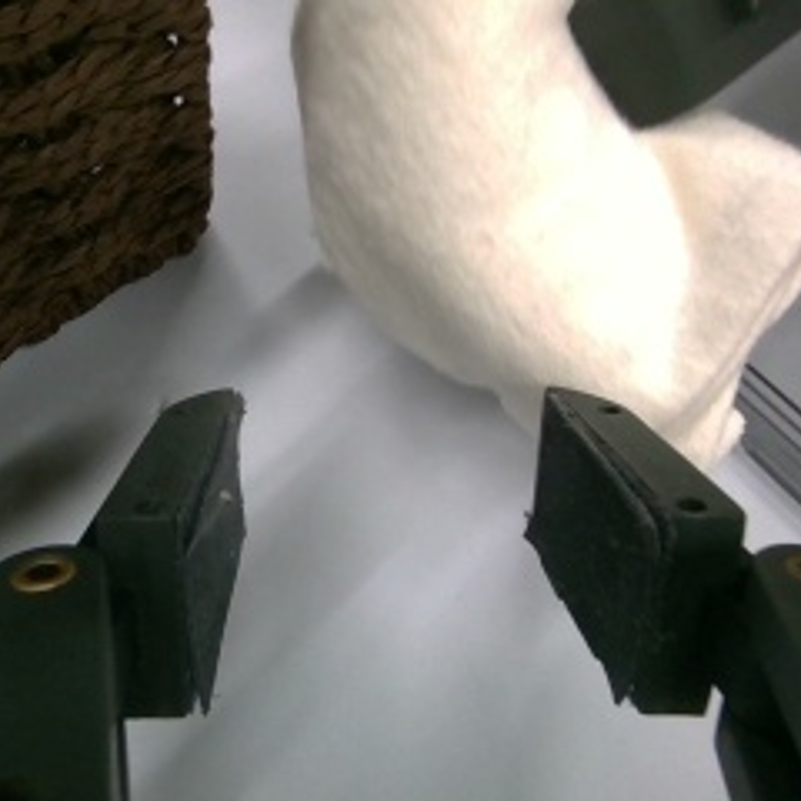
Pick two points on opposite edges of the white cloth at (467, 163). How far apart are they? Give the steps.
Actual span ≈ 7.7 cm
Endpoints: (295, 56), (753, 343)
Span in pixels = √((753 − 295)² + (343 − 56)²) = 540 px
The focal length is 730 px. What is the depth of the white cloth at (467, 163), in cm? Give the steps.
Distance from the camera = focal length × actual span ÷ span in pixels = 730 × 7.7 ÷ 540 = 10.4 cm
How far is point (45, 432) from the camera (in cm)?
13.4
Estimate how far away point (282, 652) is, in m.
0.12
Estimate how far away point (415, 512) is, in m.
0.14
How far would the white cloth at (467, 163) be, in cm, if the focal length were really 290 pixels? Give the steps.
Distance from the camera = focal length × actual span ÷ span in pixels = 290 × 7.7 ÷ 540 = 4.1 cm
